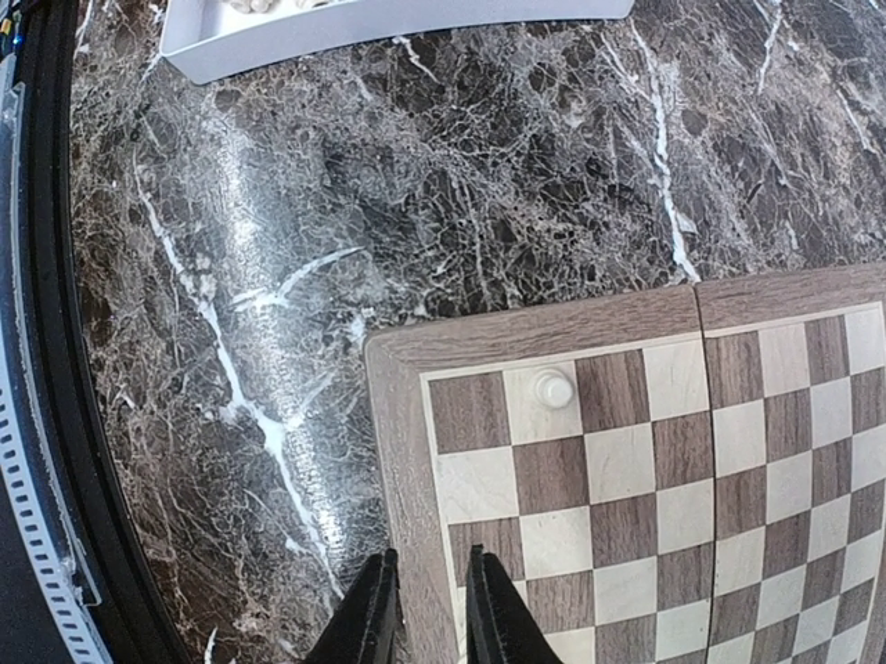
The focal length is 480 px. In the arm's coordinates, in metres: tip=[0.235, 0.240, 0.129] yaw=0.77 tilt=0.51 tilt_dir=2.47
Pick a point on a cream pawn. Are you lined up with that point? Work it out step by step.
Cream pawn: at (554, 388)
Going straight down, the gripper lands at: (449, 474)
Gap right in the picture ~ 0.042 m
Gap up in the picture ~ 0.035 m
Picture right, in the arm's axes = (cos(yaw), sin(yaw)) = (cos(0.77), sin(0.77)) = (0.718, 0.696)
Picture up, in the arm's axes = (-sin(yaw), cos(yaw)) = (-0.696, 0.718)
Move = gap right * picture right + gap up * picture up = 0.042 * (0.718, 0.696) + 0.035 * (-0.696, 0.718) = (0.006, 0.054) m
Target = tip + move = (0.235, 0.240) + (0.006, 0.054) = (0.241, 0.294) m
Length of the move = sqrt(0.006**2 + 0.054**2) = 0.054 m
Lined up (within 0.02 m)? 0.054 >= 0.02, so no
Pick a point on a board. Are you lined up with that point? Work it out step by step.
Board: at (402, 457)
Going straight down, the gripper lands at: (449, 474)
Gap right in the picture ~ -0.020 m
Gap up in the picture ~ 0.007 m
Picture right, in the arm's axes = (cos(yaw), sin(yaw)) = (cos(0.77), sin(0.77)) = (0.718, 0.696)
Picture up, in the arm's axes = (-sin(yaw), cos(yaw)) = (-0.696, 0.718)
Move = gap right * picture right + gap up * picture up = -0.020 * (0.718, 0.696) + 0.007 * (-0.696, 0.718) = (-0.019, -0.009) m
Target = tip + move = (0.235, 0.240) + (-0.019, -0.009) = (0.216, 0.231) m
Length of the move = sqrt((-0.019)**2 + (-0.009)**2) = 0.021 m
Lined up (within 0.02 m)? 0.021 >= 0.02, so no
